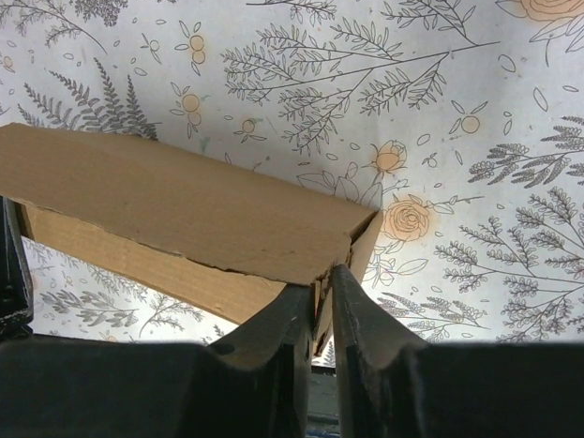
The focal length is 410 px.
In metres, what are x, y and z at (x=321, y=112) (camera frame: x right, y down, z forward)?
(0.018, -0.063, 0.239)

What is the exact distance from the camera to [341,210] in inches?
8.53

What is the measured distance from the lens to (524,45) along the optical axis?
0.189m

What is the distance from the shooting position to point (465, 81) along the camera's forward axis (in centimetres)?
20.4

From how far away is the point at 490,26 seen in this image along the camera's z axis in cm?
19.2

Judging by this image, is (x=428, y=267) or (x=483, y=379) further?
(x=428, y=267)

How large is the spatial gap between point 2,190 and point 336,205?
0.150 meters

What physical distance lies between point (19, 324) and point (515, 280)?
0.271 m

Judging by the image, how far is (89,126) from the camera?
30.7 centimetres

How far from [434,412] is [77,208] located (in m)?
0.159

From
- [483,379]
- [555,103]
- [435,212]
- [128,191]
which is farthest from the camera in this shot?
[435,212]

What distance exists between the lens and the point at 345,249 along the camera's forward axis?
14.7cm

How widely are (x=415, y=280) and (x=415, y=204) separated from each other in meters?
0.050

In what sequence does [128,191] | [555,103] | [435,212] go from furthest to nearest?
1. [435,212]
2. [555,103]
3. [128,191]

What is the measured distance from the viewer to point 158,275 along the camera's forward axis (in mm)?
186

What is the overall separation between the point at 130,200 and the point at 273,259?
0.211ft

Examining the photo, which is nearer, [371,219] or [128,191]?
[128,191]

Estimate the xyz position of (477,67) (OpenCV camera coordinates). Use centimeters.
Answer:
(9.5, -7.7, 20.0)

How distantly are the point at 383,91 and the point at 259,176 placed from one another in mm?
90

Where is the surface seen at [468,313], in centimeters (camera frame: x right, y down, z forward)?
(11.0, 5.9, 24.4)

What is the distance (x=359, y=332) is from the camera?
0.272 ft

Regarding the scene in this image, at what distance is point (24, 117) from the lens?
0.329 m

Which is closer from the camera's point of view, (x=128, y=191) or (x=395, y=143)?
(x=128, y=191)
